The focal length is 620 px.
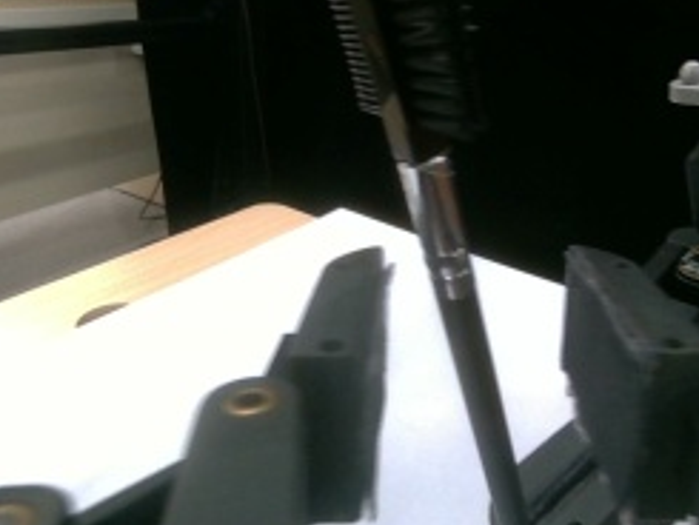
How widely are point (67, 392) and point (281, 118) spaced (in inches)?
45.21

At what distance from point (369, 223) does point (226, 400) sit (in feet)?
1.73

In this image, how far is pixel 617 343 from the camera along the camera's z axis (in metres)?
0.08

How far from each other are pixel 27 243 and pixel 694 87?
189.0 cm

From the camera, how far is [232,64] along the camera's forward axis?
1.36 meters

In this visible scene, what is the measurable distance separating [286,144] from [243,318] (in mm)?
1073

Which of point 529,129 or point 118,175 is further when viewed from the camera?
point 118,175

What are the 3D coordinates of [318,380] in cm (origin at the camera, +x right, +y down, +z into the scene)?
(-0.3, 1.4, 7.3)

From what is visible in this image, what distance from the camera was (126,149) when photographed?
1.72 metres

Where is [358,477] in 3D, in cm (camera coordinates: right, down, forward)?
(0.1, 2.7, 7.7)

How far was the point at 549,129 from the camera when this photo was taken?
3.496 ft

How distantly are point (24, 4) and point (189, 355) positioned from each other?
1284mm

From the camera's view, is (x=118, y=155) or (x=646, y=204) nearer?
(x=646, y=204)

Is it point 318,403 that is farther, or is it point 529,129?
point 529,129

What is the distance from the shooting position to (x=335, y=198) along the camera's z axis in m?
1.45

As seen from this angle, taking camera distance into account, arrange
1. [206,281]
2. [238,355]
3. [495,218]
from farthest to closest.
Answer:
[495,218] → [206,281] → [238,355]

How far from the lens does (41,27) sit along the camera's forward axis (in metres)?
1.05

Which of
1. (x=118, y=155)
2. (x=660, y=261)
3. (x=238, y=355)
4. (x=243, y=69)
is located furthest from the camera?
(x=118, y=155)

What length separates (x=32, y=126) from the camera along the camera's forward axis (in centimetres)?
149.6

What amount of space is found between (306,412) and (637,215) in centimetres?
108.6

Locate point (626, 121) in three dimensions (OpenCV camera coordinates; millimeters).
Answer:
(461, -235, 981)

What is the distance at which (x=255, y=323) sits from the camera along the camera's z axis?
0.44 m

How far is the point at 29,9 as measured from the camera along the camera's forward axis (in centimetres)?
138.4
